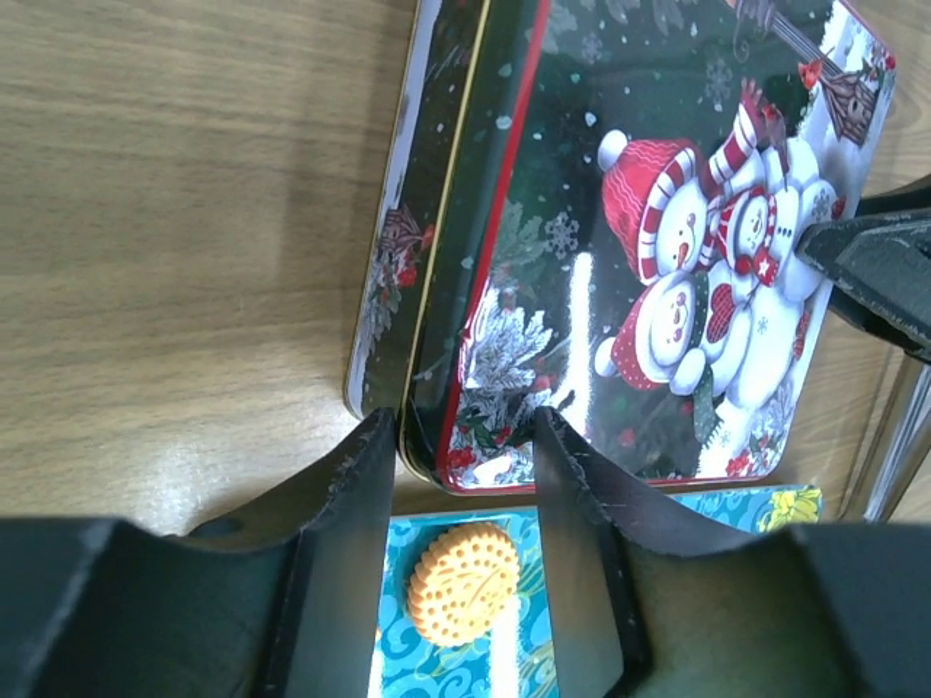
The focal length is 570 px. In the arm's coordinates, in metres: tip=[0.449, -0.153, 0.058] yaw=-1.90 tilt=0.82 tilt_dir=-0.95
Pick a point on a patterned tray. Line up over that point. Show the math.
Patterned tray: pixel (509, 662)
Spot straight below the gripper: (462, 420)
Offset right in the image ~ 0.057 m
Offset up in the image ~ -0.149 m
Image right, in the arm's axes = (cos(yaw), sin(yaw)) = (cos(-1.90), sin(-1.90)) = (-0.323, -0.946)
Image up, in the arm's axes = (-sin(yaw), cos(yaw)) = (0.946, -0.323)
Move = offset right * image right + offset up * image up = 0.057 * (-0.323, -0.946) + (-0.149) * (0.946, -0.323) = (-0.159, -0.006) m
Target = tip + move = (0.449, -0.153) + (-0.159, -0.006) = (0.290, -0.159) m
Length of the move = sqrt((-0.159)**2 + (-0.006)**2) = 0.159 m
Lined up before the move (within 0.02 m)? 0.159 >= 0.02, so no
